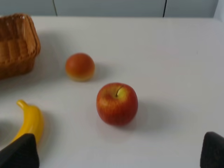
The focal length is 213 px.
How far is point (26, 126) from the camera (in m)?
0.368
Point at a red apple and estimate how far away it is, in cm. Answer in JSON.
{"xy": [116, 104], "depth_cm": 36.5}
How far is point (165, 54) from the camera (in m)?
0.545
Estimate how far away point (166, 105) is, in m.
0.444
